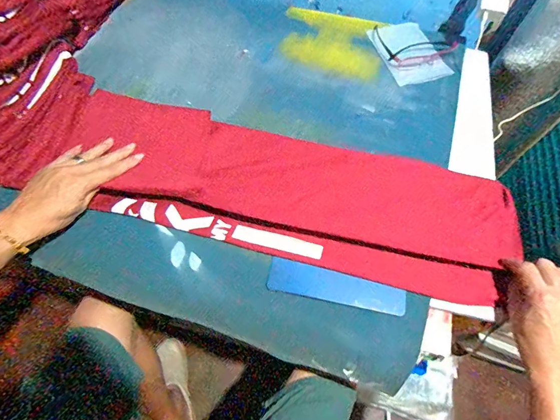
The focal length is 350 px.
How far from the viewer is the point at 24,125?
0.539 metres

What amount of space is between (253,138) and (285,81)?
0.174 meters

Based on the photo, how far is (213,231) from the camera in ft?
1.645

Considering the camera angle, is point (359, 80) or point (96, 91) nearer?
point (96, 91)

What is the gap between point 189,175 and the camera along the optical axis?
52.7 cm

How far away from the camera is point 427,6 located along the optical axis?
2.450 feet

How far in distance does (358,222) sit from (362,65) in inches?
13.43

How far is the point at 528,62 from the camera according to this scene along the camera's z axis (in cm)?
64.8

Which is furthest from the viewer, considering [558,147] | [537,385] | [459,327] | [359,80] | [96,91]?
[459,327]

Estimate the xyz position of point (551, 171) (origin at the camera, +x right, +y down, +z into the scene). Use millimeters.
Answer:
(611, -88, 777)

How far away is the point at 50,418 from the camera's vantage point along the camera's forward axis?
1.653ft

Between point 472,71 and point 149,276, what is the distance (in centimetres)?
70.2

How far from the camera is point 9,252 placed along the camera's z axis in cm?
43.1

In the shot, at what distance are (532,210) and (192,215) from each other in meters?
0.776

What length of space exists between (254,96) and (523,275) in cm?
51.0

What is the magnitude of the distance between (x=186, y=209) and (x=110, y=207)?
12.0cm

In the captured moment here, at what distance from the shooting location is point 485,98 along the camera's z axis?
25.89 inches

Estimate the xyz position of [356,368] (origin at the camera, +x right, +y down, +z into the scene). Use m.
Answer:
(0.106, 0.217, 0.488)

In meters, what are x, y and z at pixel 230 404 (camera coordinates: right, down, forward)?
(-0.133, 0.525, 0.970)

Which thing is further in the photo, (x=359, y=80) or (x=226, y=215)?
(x=359, y=80)

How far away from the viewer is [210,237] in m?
0.502

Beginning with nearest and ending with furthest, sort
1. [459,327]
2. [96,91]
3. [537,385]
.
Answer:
[537,385]
[96,91]
[459,327]

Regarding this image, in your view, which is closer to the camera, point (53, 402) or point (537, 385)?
point (537, 385)
